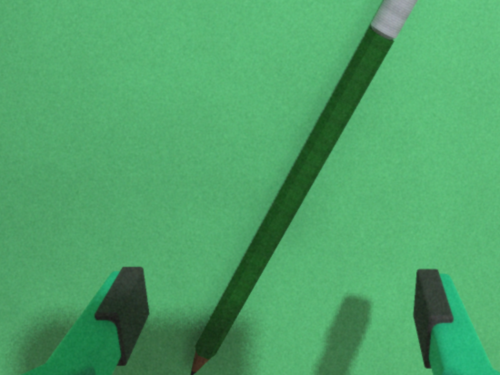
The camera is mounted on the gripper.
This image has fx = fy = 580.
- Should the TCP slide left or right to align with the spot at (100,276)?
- Left, I think.
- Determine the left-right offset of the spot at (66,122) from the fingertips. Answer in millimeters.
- Just about 62mm to the left.
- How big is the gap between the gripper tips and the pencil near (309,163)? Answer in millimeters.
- About 39mm from the pencil near (309,163).
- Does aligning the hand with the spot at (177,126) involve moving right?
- No.
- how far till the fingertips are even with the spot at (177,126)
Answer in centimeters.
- Around 4.2cm to go.
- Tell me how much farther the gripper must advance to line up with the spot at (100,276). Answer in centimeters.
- Roughly 4.3cm ahead of the tips.
